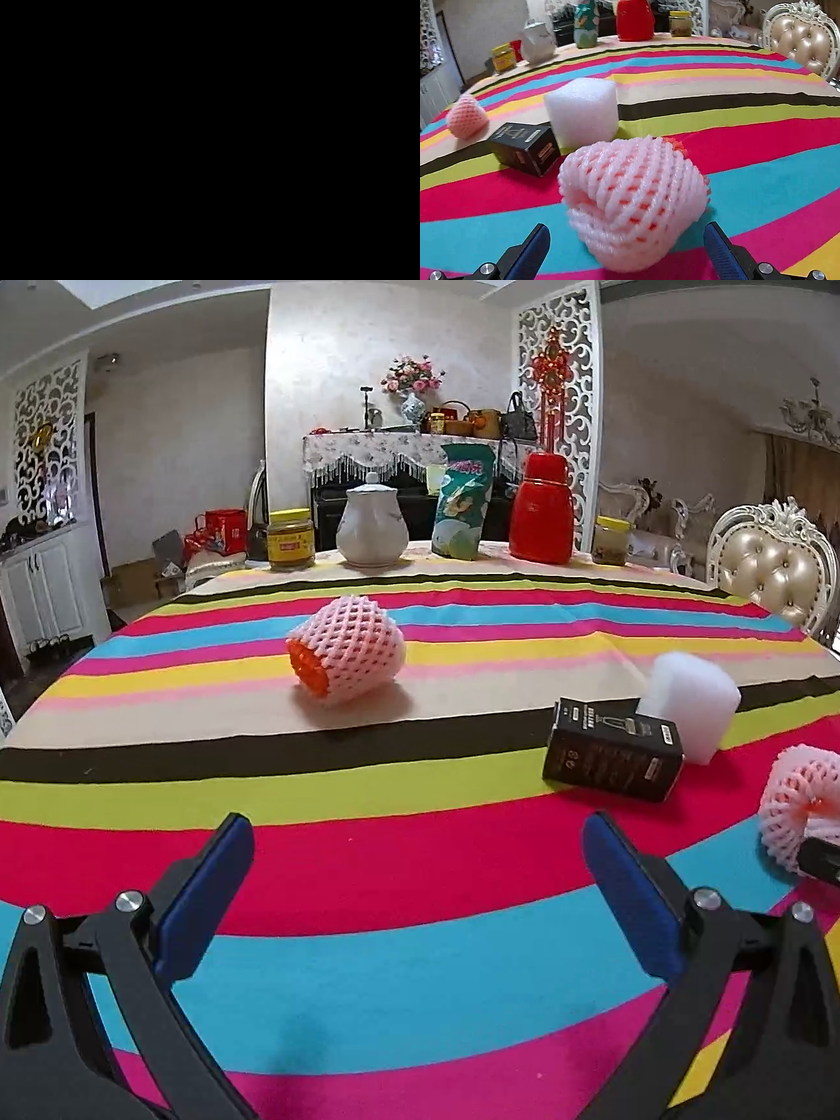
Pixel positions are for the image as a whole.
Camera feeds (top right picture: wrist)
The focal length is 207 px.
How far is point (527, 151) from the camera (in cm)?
17.7
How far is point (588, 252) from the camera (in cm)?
14.1
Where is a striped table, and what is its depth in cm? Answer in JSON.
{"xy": [777, 136], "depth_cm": 21.1}
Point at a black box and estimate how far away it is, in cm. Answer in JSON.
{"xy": [525, 147], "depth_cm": 17.7}
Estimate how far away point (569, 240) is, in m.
0.15
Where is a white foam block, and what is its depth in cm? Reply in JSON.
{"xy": [582, 113], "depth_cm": 18.4}
